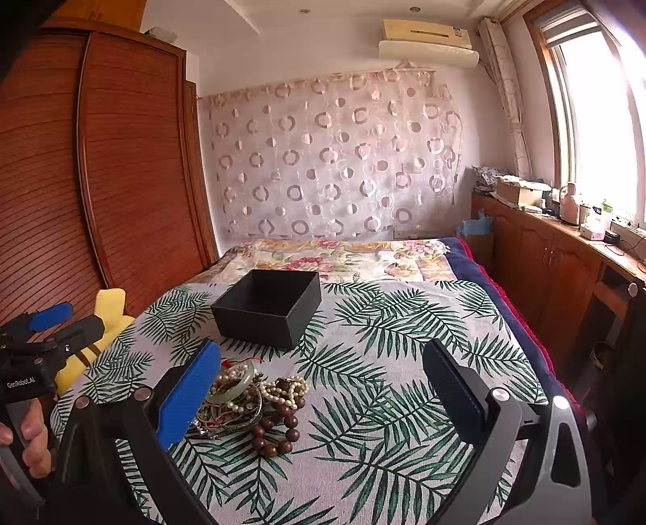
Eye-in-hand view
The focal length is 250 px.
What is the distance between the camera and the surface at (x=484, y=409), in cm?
~6 cm
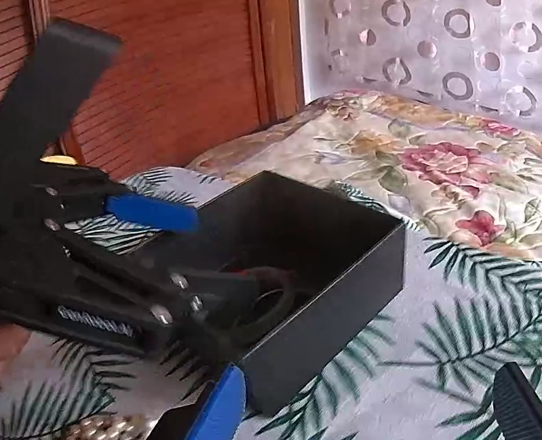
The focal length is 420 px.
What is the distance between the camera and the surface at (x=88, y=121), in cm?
~94 cm
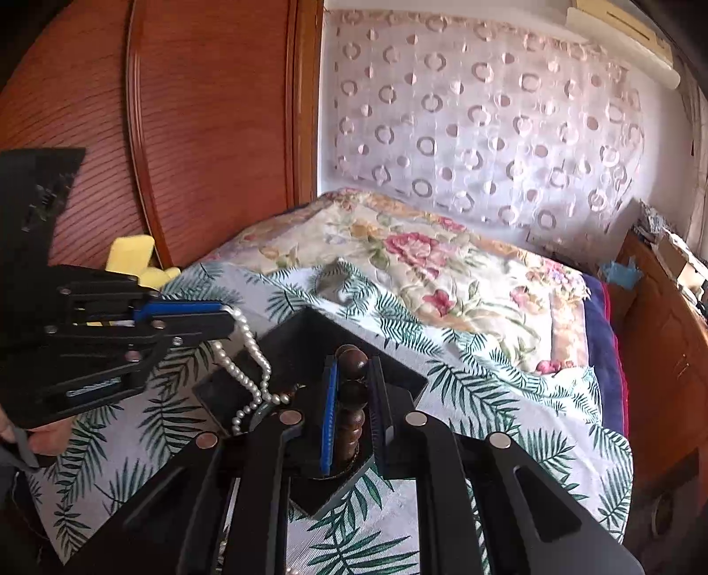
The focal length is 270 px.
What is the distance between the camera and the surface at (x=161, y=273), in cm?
~57 cm
